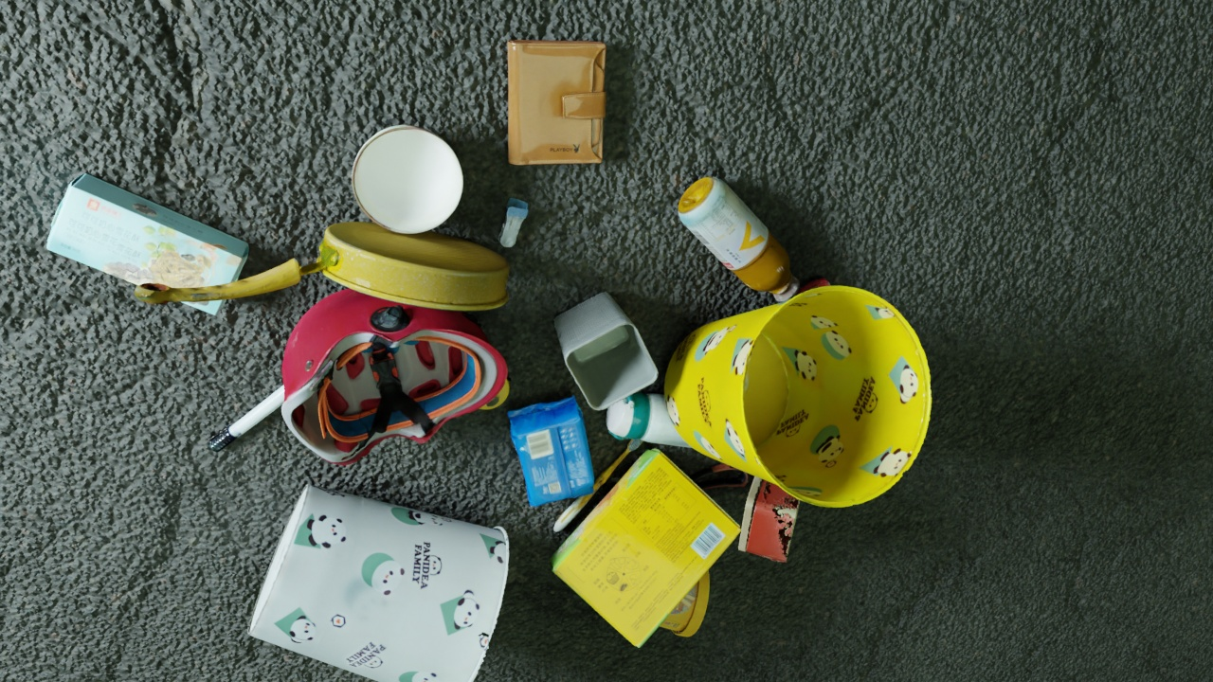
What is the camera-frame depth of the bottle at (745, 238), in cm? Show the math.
Opposite edges: (689, 186), (792, 296)
Actual size parallel to the image plane ~ 18.3 cm
Size in pixels = sqrt((792 - 689)**2 + (296 - 186)**2) = 151 px
Focal length ~ 870 px
Distance from the camera = focal length * actual size / size in pixels = 870 * 18.3 / 151 = 105.4 cm
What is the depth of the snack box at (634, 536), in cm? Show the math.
Opposite edges: (709, 496), (599, 615)
Actual size parallel to the image plane ~ 21.6 cm
Size in pixels = sqrt((709 - 599)**2 + (615 - 496)**2) = 162 px
Distance from the camera = focal length * actual size / size in pixels = 870 * 21.6 / 162 = 116.0 cm
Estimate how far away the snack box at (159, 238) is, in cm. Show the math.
Opposite edges: (57, 206), (235, 279)
Actual size parallel to the image plane ~ 20.0 cm
Size in pixels = sqrt((235 - 57)**2 + (279 - 206)**2) = 192 px
Distance from the camera = focal length * actual size / size in pixels = 870 * 20.0 / 192 = 90.6 cm
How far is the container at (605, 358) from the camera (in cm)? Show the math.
Opposite edges: (578, 304), (628, 396)
Actual size parallel to the image plane ~ 12.6 cm
Size in pixels = sqrt((628 - 578)**2 + (396 - 304)**2) = 105 px
Distance from the camera = focal length * actual size / size in pixels = 870 * 12.6 / 105 = 104.4 cm
